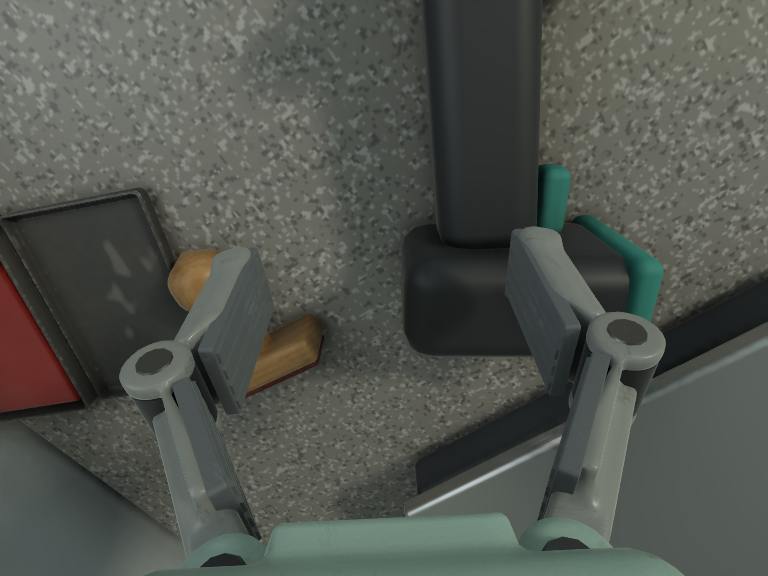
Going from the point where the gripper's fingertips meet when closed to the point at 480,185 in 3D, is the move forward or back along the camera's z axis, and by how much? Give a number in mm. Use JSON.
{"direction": "forward", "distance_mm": 28}

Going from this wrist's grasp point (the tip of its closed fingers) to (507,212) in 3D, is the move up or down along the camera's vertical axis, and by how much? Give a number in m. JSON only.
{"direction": "up", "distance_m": 0.027}

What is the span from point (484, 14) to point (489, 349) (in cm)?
11.6

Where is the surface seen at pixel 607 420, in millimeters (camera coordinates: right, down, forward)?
(40, 24, 80)

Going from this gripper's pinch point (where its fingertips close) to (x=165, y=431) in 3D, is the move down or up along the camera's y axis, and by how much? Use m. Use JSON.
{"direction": "down", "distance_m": 0.031}

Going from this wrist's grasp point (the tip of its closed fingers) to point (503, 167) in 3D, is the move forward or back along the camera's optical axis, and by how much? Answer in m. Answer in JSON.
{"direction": "forward", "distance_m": 0.025}

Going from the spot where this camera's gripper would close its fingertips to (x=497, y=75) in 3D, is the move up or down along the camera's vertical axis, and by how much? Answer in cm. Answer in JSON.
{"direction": "up", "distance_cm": 7.0}

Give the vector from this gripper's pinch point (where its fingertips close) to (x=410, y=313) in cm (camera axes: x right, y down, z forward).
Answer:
(0.9, 1.1, 3.8)

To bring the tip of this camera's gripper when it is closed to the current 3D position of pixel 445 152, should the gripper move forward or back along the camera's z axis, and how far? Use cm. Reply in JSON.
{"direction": "forward", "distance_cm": 2.7}

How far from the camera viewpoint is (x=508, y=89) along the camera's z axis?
0.495 feet

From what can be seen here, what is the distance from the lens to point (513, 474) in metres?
0.227

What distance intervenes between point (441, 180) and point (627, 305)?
3.28 inches

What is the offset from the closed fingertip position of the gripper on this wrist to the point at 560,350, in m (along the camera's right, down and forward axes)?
(0.040, 0.016, -0.033)

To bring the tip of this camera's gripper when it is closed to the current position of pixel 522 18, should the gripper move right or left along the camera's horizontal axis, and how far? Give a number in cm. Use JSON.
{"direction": "right", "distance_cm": 4.3}

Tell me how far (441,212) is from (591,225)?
0.074m

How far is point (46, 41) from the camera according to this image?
187mm

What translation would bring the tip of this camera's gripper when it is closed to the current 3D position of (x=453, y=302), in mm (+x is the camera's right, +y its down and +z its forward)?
(25, 7, 30)

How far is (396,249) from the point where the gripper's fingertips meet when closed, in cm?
9.2

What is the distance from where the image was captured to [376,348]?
251 millimetres

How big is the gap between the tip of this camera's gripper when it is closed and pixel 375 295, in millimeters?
101
